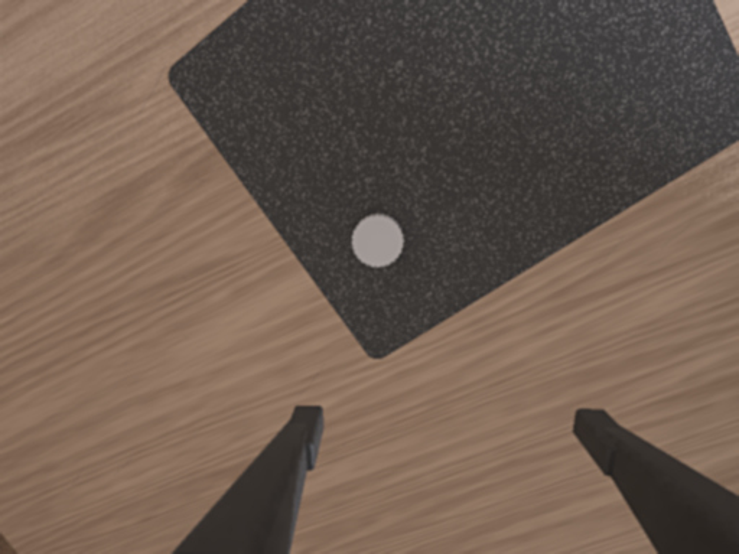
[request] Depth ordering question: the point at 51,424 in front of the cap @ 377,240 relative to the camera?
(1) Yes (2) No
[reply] 2
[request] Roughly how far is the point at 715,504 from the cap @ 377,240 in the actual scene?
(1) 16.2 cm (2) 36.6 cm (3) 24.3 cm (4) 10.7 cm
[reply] 1
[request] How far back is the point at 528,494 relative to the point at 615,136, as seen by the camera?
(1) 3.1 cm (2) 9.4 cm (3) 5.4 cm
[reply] 3
